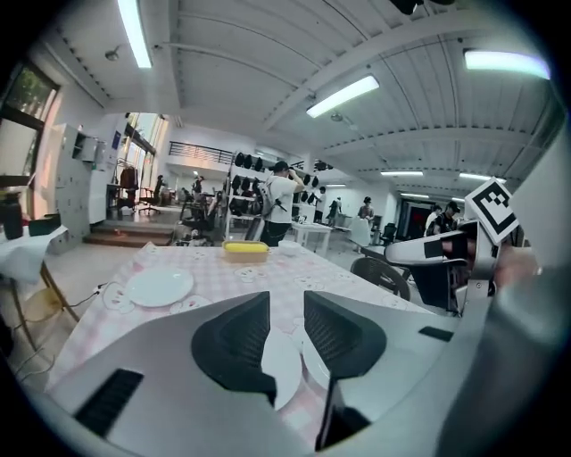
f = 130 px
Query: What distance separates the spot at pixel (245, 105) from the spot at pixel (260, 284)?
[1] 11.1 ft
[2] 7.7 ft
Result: [1]
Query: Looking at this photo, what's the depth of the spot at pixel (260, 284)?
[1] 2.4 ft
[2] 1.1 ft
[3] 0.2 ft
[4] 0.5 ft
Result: [2]
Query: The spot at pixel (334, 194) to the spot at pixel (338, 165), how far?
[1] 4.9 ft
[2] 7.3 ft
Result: [1]
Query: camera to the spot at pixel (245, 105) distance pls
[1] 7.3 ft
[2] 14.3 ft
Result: [1]
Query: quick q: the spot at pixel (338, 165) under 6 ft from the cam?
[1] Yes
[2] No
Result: [2]
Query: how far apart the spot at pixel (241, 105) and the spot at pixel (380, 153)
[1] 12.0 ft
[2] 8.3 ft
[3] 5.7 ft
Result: [1]
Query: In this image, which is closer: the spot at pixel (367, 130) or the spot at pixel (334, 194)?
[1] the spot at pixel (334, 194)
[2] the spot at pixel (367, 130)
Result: [2]
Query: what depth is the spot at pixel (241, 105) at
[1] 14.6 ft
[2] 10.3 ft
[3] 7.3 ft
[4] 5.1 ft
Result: [3]
